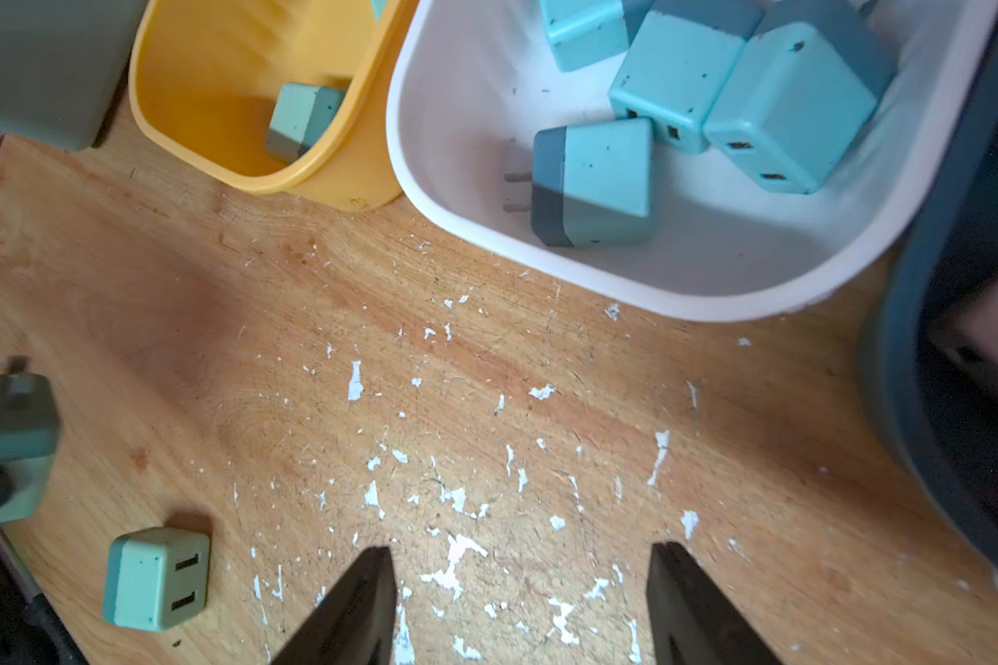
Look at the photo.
What's the straight-line gap from fingertip to the white tray at (456, 88)?
Options: 13.8 inches | 6.8 inches
6.8 inches
So is the teal plug at (158, 561) closer to the fingertips, or the yellow tray at (256, 16)?
Options: the teal plug | the yellow tray
the teal plug
